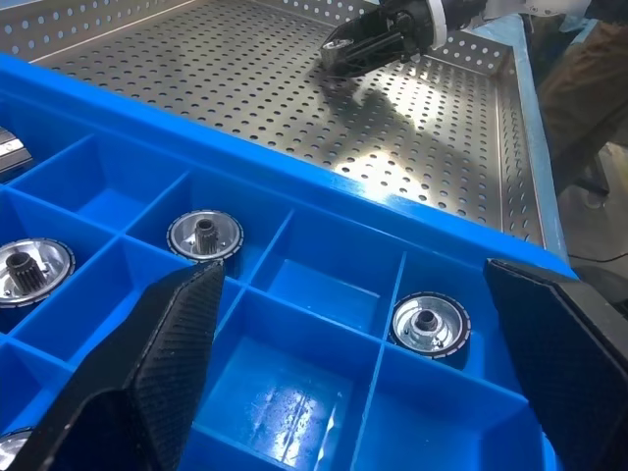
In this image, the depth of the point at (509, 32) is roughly 533 mm.
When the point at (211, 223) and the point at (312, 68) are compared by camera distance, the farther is the point at (312, 68).
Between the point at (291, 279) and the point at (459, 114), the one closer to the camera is the point at (291, 279).
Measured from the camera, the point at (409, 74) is 447 mm away.
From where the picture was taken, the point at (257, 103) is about 336 mm away.
